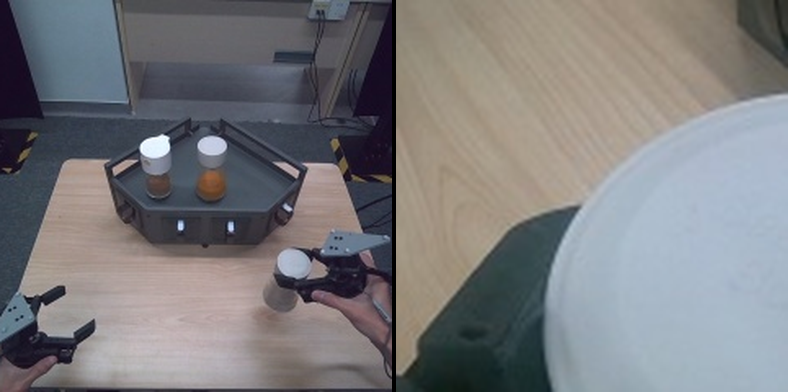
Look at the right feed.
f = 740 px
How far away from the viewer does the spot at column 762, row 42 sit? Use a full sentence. Seen from the camera, the spot at column 762, row 42 lies at a depth of 48.8 centimetres.
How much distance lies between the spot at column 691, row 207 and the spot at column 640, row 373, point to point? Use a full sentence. The vector from the spot at column 691, row 207 to the spot at column 640, row 373 has a length of 2.4 centimetres.
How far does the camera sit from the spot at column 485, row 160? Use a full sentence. Relative to the camera, the spot at column 485, row 160 sits at a depth of 47.3 centimetres.
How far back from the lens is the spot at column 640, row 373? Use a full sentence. The z-distance from the camera to the spot at column 640, row 373 is 7.1 centimetres.
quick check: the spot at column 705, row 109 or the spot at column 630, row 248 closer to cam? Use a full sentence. Of the two, the spot at column 705, row 109 and the spot at column 630, row 248, the one nearest the camera is the spot at column 630, row 248.
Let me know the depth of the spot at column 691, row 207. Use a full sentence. The depth of the spot at column 691, row 207 is 8.7 centimetres.
